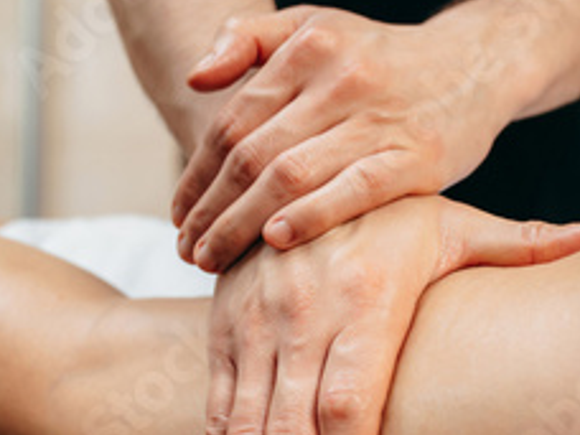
Q1. Which sits further from the lens, the point at [421, 331] or the folded cloth? Reply in plain English.
A1. Ranking the folded cloth and the point at [421, 331] by depth, the farther comes out as the folded cloth.

Q2. Camera distance of the point at [301, 382] in metres? Reply in plain English.
A2. The image puts the point at [301, 382] at a depth of 0.565 m.

Q3. Give me the range from the camera to the point at [408, 3]. (in metres) Reply in plain English.
A3. The point at [408, 3] has a depth from the camera of 0.936 m.

Q4. Find the depth of the point at [357, 400]. (in metres) Reply in plain English.
A4. The point at [357, 400] lies at roughly 0.553 m from the camera.

